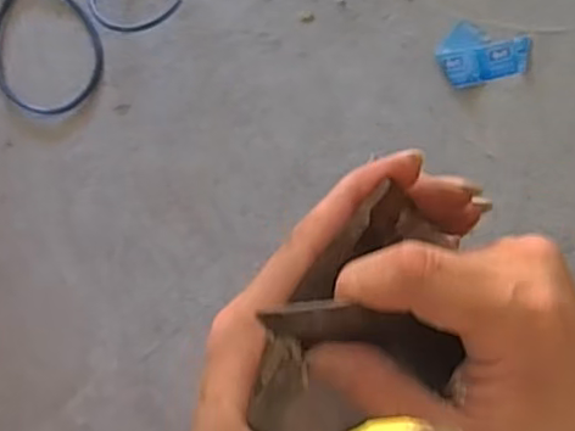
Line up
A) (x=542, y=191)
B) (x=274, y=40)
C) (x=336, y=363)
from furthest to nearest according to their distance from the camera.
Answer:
(x=274, y=40)
(x=542, y=191)
(x=336, y=363)

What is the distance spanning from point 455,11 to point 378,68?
175 millimetres

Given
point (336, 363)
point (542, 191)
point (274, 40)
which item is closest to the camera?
point (336, 363)

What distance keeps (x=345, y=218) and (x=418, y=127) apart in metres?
1.15

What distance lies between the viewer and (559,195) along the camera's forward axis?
125.5cm

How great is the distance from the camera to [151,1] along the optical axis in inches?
56.22

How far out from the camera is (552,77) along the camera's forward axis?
1.33 metres

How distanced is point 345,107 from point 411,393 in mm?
1184

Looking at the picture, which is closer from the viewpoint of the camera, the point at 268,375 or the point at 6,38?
the point at 268,375

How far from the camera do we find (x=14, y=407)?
58.22 inches

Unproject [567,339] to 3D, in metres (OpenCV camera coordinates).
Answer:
(0.089, 0.039, 0.227)

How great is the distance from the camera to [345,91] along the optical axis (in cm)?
139.4

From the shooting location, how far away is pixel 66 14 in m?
1.47

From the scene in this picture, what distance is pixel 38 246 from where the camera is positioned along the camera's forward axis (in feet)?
4.90

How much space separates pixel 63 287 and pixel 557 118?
986 mm

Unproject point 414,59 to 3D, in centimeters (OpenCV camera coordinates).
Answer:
(23.6, -28.7, 137.3)

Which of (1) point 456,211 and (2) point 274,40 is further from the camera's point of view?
(2) point 274,40

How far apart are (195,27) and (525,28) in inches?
23.64

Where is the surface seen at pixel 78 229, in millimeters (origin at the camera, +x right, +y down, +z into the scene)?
(-400, 30, 1516)

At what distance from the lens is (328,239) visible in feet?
0.82

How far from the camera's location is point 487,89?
1357 mm

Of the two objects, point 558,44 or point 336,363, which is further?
point 558,44

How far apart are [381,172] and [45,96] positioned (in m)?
1.33
